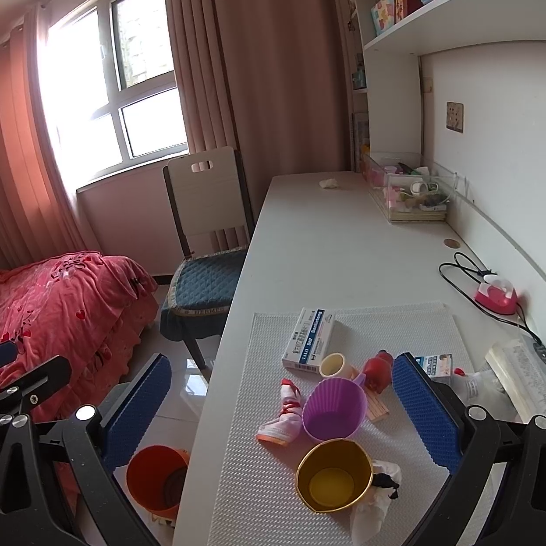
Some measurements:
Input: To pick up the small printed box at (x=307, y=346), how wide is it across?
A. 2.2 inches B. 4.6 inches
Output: A. 2.2 inches
